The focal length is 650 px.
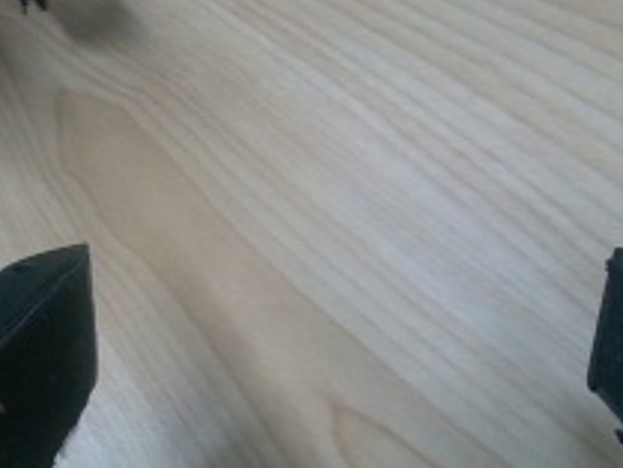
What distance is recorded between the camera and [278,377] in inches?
4.79

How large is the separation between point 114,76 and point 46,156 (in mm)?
33

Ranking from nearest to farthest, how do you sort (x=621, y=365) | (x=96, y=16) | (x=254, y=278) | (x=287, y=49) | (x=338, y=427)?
(x=621, y=365), (x=338, y=427), (x=254, y=278), (x=287, y=49), (x=96, y=16)

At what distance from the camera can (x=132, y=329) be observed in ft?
0.44

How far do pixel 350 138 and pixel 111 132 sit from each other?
65 millimetres

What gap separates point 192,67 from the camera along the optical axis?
0.18 metres

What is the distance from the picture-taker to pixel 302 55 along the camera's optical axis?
177mm

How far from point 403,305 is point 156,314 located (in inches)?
2.02

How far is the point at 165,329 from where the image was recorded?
13.2 centimetres

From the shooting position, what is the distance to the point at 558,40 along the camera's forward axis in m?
0.16

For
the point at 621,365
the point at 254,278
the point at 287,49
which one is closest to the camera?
the point at 621,365

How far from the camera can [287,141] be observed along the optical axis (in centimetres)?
15.8

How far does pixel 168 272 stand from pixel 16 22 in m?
0.13

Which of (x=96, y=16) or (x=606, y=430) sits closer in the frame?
(x=606, y=430)

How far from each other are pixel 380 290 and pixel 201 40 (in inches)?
4.00

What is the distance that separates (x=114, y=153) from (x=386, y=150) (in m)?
0.07

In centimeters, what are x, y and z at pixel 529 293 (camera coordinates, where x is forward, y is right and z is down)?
(12.3, 4.1, 1.1)

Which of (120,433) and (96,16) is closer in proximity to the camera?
(120,433)

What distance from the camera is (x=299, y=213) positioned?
14.4cm

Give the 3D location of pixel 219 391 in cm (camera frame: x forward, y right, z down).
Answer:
(12.2, -1.8, 3.0)

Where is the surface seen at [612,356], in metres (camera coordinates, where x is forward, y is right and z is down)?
(0.091, 0.041, 0.017)

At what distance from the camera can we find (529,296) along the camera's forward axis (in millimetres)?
123

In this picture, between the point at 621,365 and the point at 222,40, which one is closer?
the point at 621,365
